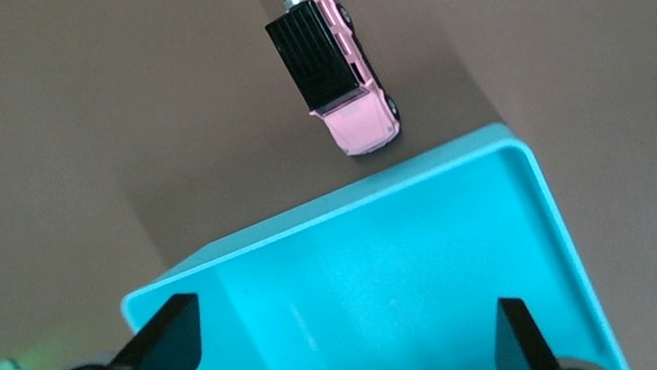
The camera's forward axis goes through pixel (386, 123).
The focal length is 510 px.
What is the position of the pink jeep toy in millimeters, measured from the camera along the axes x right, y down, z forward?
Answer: (-51, -61, 359)
